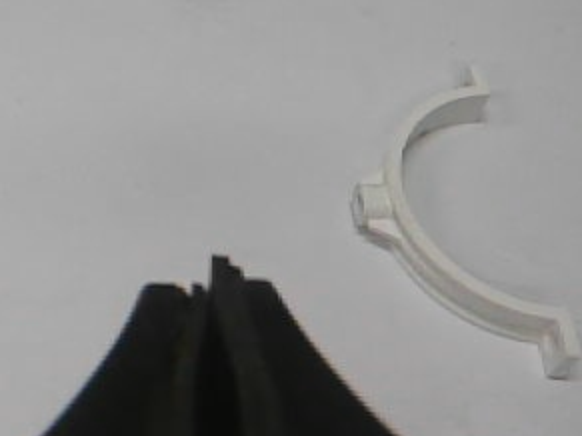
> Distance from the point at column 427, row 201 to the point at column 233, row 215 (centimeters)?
Looks like 8.9 cm.
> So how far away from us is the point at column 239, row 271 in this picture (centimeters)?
39.4 cm.
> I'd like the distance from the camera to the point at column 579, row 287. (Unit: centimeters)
It's 43.6 cm away.
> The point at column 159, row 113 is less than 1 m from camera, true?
Yep
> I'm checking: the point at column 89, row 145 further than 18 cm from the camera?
Yep
